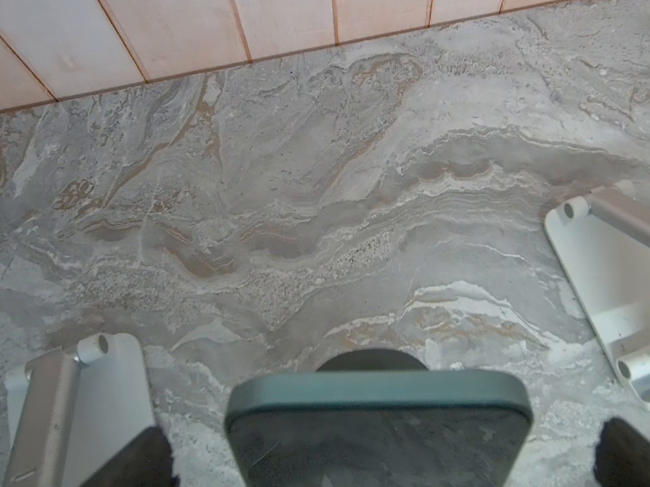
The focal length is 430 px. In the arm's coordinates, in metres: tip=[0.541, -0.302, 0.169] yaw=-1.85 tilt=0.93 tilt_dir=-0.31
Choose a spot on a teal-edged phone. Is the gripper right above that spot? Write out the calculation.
Teal-edged phone: pixel (376, 457)
Spot straight below the gripper: (378, 450)
Gap right in the image ≈ 0.000 m
Gap up in the image ≈ -0.002 m
Image right, in the arm's axes = (cos(yaw), sin(yaw)) = (cos(-1.85), sin(-1.85)) = (-0.276, -0.961)
Image up, in the arm's axes = (-sin(yaw), cos(yaw)) = (0.961, -0.276)
Move = gap right × image right + gap up × image up = 0.000 × (-0.276, -0.961) + (-0.002) × (0.961, -0.276) = (-0.002, 0.001) m
Target = tip + move = (0.541, -0.302) + (-0.002, 0.001) = (0.539, -0.301) m
Distance to move = √((-0.002)² + 0.001²) = 0.002 m
Lined up (within 0.02 m)? 0.002 < 0.02, so yes
